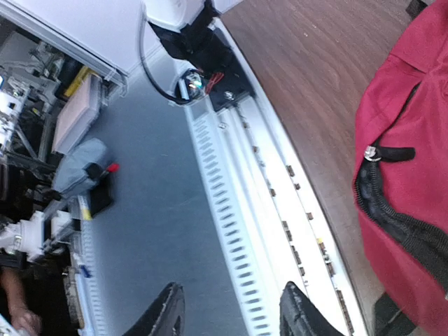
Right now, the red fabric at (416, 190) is 0.159 m from the gripper tips.
